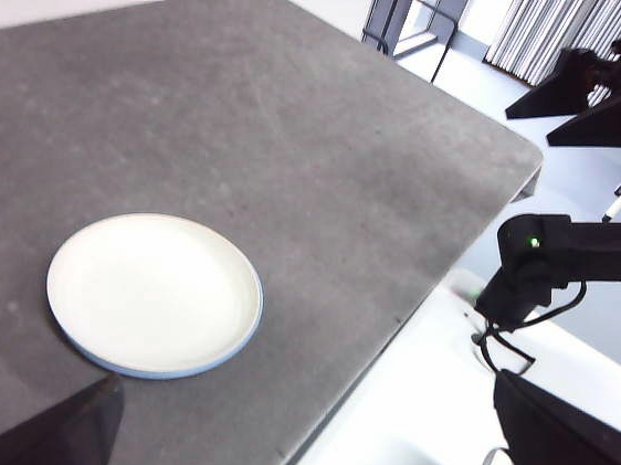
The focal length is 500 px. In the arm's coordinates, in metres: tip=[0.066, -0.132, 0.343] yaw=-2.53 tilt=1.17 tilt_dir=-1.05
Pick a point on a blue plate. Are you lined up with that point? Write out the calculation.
Blue plate: at (239, 341)
Where the gripper would land if lowered straight down: below the image
Error right in the image: about -0.009 m
Error up in the image: about 0.241 m
Image right, in the arm's axes = (cos(yaw), sin(yaw)) = (cos(-2.53), sin(-2.53)) = (-0.819, -0.574)
Image up, in the arm's axes = (-sin(yaw), cos(yaw)) = (0.574, -0.819)
Move = error right * image right + error up * image up = -0.009 * (-0.819, -0.574) + 0.241 * (0.574, -0.819) = (0.146, -0.192) m
Target = tip + move = (0.066, -0.132) + (0.146, -0.192) = (0.212, -0.324) m
Length of the move = sqrt(0.146^2 + (-0.192)^2) = 0.241 m
Lined up (within 0.02 m)? 0.241 >= 0.02, so no
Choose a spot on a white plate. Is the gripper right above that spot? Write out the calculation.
White plate: at (150, 289)
Where the gripper would land if lowered straight down: below the image
Error right in the image: about -0.108 m
Error up in the image: about 0.296 m
Image right, in the arm's axes = (cos(yaw), sin(yaw)) = (cos(-2.53), sin(-2.53)) = (-0.819, -0.574)
Image up, in the arm's axes = (-sin(yaw), cos(yaw)) = (0.574, -0.819)
Move = error right * image right + error up * image up = -0.108 * (-0.819, -0.574) + 0.296 * (0.574, -0.819) = (0.258, -0.180) m
Target = tip + move = (0.066, -0.132) + (0.258, -0.180) = (0.324, -0.312) m
Length of the move = sqrt(0.258^2 + (-0.180)^2) = 0.315 m
Lined up (within 0.02 m)? 0.315 >= 0.02, so no
